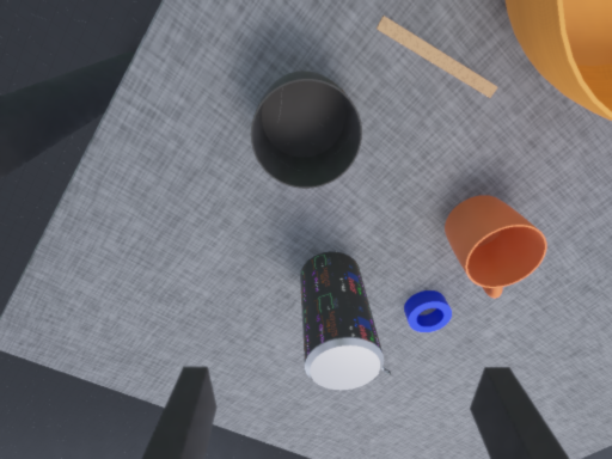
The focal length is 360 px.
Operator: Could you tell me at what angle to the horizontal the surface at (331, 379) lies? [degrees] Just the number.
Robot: 0
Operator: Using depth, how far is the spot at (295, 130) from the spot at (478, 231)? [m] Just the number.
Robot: 0.181
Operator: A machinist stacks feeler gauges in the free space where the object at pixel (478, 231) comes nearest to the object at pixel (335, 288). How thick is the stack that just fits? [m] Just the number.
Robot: 0.093
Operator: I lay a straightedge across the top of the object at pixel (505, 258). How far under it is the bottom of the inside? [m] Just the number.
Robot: 0.057
